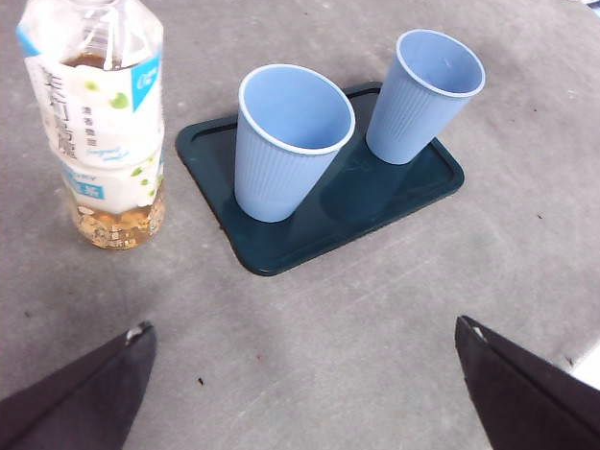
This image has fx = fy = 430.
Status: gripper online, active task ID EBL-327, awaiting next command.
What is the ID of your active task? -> EBL-327
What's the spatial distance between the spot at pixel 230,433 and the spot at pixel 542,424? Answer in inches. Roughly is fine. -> around 10 in
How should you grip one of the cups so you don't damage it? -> Grip it gently around its ribbed side, keeping it upright and not squeezing hard enough to crush it.
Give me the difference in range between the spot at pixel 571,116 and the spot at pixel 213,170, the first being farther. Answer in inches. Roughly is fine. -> around 8 in
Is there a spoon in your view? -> No, there is no spoon in view.
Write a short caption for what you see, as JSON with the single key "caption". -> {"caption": "Two light blue cups on a dark tray beside a bottle of amber drink on a grey surface"}
